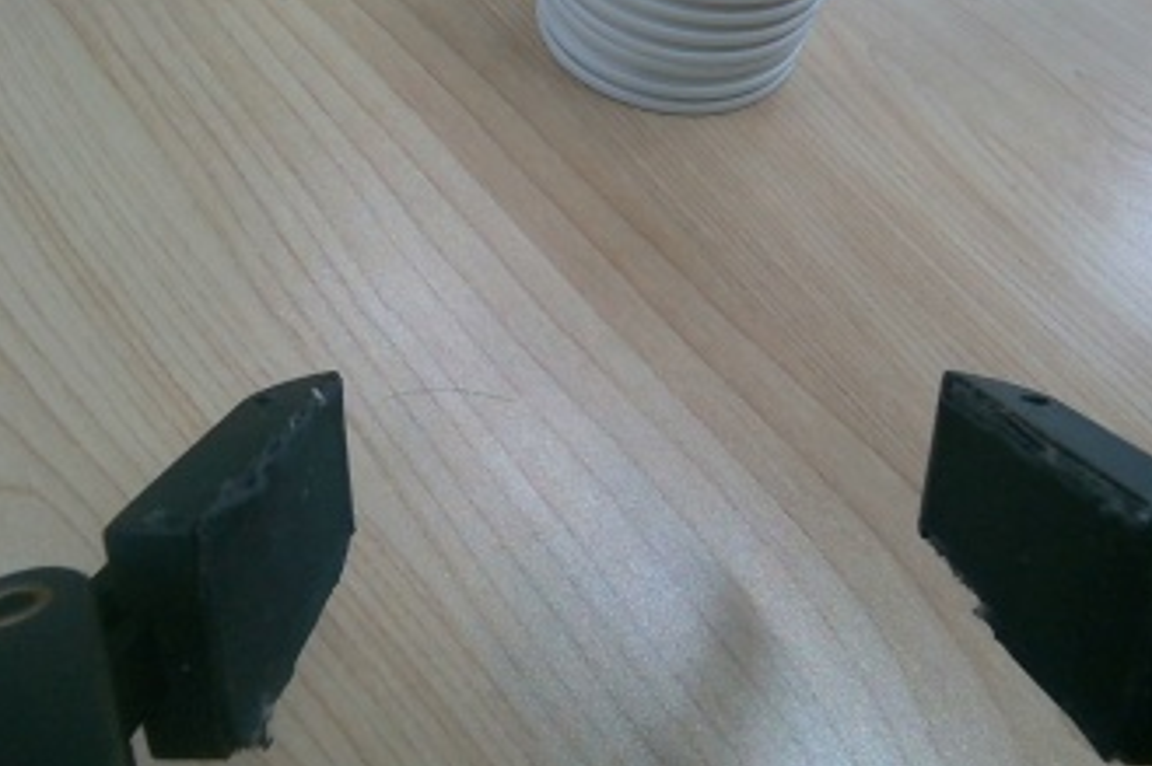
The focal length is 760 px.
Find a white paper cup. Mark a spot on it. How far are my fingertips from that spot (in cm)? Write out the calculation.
Where the fingertips would meet: pixel (629, 428), depth ≈ 11.2 cm
White paper cup: pixel (677, 29), depth ≈ 17.1 cm
Forward = object depth − fingertip depth = 17.1 − 11.2 = 5.9 cm
Right of the fingertips ≈ 1.6 cm
Down from the fingertips ≈ -8.6 cm
Total distance = √(forward² + right² + down²) = √(5.9² + 1.6² + (-8.6)²) = 10.6 cm
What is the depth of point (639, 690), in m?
0.12
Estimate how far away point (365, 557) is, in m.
0.13
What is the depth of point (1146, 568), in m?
0.07
